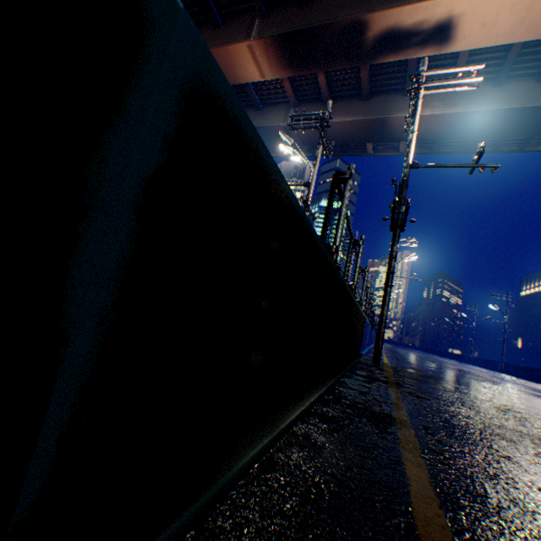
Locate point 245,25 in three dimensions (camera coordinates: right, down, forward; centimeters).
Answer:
(-118, -1160, 1282)

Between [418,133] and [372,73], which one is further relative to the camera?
[418,133]

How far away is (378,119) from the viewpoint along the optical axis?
1520cm

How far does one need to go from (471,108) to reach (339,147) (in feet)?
28.1

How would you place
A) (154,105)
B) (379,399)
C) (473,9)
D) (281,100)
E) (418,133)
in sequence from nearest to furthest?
(154,105)
(379,399)
(473,9)
(418,133)
(281,100)

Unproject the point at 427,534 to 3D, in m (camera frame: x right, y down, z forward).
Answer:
(0.60, 1.01, 1.03)

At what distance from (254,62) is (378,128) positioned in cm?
776

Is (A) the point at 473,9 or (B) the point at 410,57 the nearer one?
(A) the point at 473,9

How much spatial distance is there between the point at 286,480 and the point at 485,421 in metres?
3.46

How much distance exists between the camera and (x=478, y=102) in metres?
13.4

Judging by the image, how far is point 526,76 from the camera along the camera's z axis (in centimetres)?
1277

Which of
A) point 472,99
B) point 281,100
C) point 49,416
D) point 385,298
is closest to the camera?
point 49,416

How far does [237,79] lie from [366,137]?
27.1 feet

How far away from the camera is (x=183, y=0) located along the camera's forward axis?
13.0 m

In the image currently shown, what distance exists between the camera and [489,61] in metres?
12.5

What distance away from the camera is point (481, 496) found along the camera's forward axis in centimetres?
142

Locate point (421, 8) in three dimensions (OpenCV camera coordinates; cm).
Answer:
(546, -949, 978)

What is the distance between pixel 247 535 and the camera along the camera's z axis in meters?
0.84

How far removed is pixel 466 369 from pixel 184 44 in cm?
2311

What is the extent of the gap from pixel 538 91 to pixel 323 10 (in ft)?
34.8

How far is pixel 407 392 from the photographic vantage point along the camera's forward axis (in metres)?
4.05

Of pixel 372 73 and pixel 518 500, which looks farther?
pixel 372 73

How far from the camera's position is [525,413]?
4.66m
